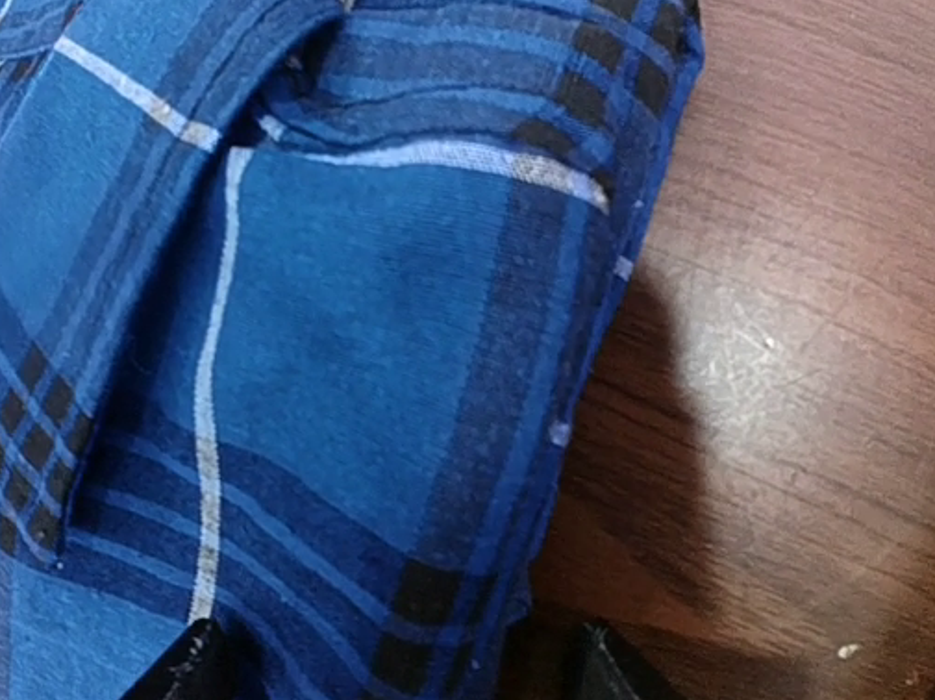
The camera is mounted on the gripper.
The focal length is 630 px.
Query: How far should the hand move laterally to line up with the plaid shirt at 224,237 in cm?
Result: My estimate is 2.2 cm to the left.
Query: how far is the plaid shirt at 224,237 off the gripper line vertically in the hand cam
Use cm.
Result: Nudge it 6.6 cm up.
Query: If we only count the gripper's forward direction, how far is the plaid shirt at 224,237 from the fingertips in cm?
Result: Roughly 1.1 cm.
